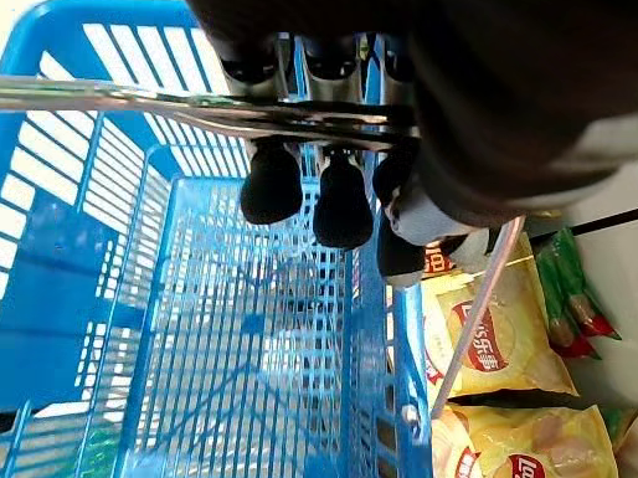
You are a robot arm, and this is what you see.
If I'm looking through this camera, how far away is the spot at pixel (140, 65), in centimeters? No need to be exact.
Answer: 35 centimeters.
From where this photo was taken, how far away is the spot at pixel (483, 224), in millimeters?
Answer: 85 millimeters.
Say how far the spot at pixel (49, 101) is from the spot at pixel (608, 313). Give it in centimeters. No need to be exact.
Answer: 50 centimeters.
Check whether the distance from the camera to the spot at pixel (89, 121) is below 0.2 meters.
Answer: No.
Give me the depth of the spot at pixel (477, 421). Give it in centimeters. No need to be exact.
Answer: 43 centimeters.
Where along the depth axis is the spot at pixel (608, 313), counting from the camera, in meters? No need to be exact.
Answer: 0.40 meters.
